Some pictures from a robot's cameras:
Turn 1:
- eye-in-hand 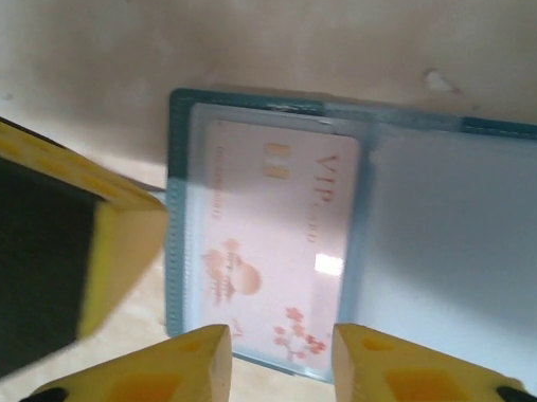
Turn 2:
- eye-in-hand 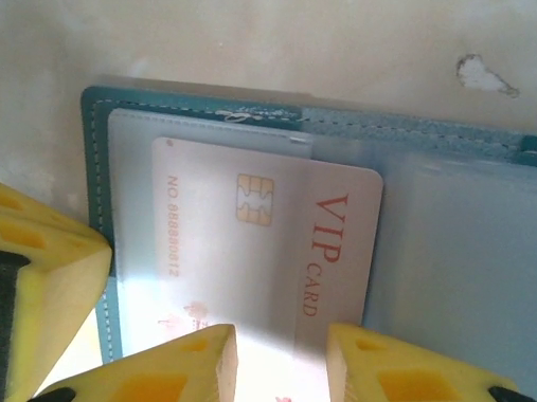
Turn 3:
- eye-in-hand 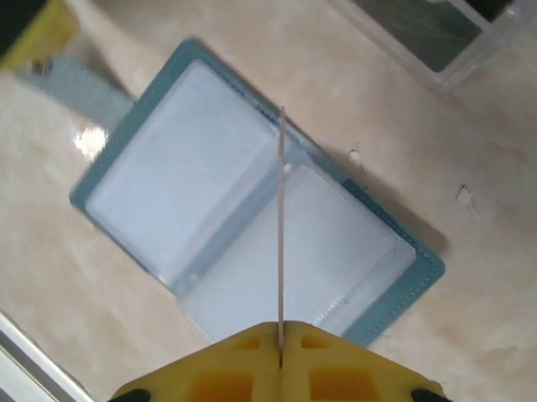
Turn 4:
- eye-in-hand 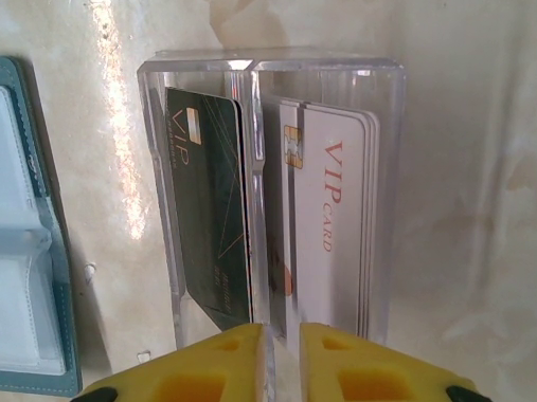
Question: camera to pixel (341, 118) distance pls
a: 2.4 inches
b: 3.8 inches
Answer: b

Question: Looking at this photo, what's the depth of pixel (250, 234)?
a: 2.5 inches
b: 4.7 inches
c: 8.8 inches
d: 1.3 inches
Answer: b

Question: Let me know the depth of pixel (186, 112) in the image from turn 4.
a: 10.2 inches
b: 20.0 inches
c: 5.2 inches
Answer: c

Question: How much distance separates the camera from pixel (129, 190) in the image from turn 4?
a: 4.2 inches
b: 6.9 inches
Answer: b

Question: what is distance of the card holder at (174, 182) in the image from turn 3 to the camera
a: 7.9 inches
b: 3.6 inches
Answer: a

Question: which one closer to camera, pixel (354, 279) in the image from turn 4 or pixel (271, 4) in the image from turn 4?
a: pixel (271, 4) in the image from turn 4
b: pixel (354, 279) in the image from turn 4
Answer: b

